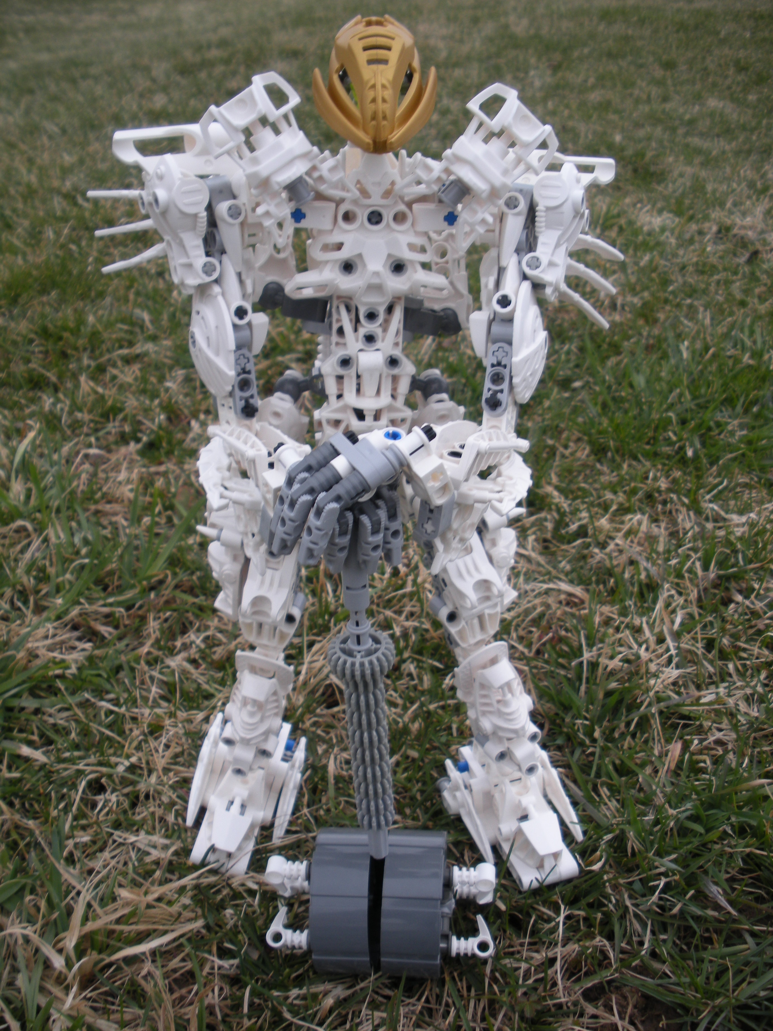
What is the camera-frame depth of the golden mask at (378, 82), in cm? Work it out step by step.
Opposite edges: (374, 16), (374, 153)
Physical span across the view ≈ 4.0 cm
Apparent span = 153 - 16 = 137 px
Focal length ≈ 1070 px
Depth = focal length × physical span / apparent span = 1070 × 4.0 / 137 = 31.2 cm
